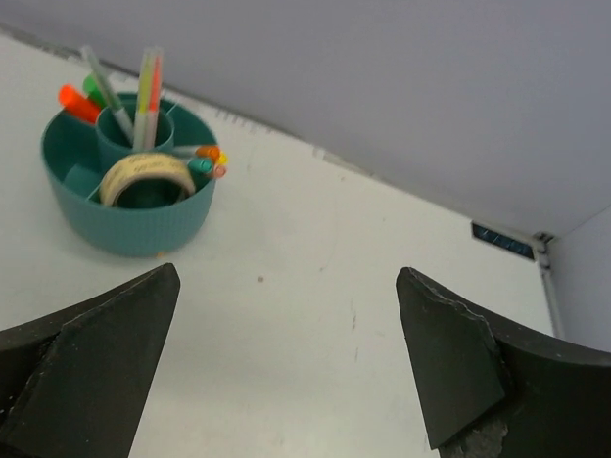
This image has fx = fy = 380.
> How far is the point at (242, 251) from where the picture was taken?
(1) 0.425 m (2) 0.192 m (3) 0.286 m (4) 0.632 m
(1) 0.425 m
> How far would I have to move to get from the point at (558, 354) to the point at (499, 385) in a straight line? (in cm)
1.3 cm
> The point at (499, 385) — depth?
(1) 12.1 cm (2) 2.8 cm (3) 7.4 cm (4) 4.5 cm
(3) 7.4 cm
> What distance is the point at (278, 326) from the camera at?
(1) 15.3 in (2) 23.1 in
(1) 15.3 in
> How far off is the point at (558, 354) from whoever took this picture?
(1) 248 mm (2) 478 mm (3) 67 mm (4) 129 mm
(3) 67 mm
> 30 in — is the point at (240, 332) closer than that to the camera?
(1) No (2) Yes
(2) Yes
